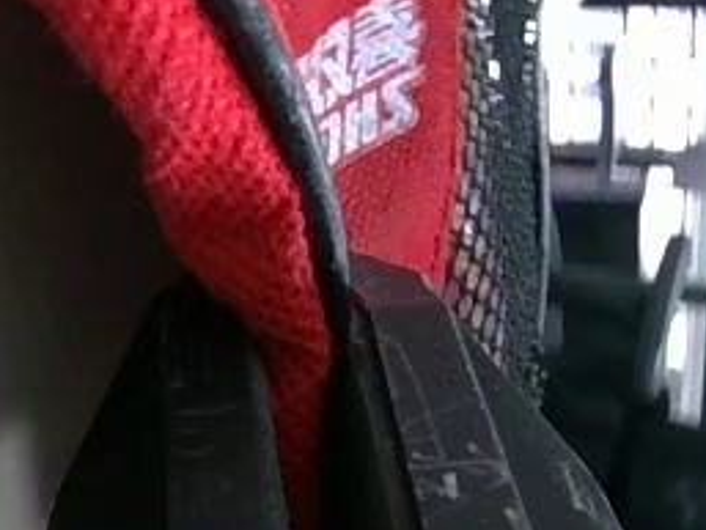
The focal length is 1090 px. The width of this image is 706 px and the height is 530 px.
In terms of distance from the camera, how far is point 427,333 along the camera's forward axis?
78 mm

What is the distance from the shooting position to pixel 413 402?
2.83 inches

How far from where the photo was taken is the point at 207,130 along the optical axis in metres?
0.066

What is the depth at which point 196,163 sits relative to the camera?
2.65 inches

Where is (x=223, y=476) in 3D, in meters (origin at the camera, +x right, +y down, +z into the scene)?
(-0.008, 0.013, 0.065)

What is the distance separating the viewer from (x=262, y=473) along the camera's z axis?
0.066m

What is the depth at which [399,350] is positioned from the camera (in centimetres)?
7.5

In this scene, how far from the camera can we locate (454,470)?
68 millimetres

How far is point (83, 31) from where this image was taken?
62 millimetres

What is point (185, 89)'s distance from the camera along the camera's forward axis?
6.4 centimetres

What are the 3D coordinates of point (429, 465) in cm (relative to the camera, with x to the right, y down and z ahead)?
(0.4, 1.2, 6.8)

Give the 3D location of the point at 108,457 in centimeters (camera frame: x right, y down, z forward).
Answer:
(-1.5, 1.2, 6.8)
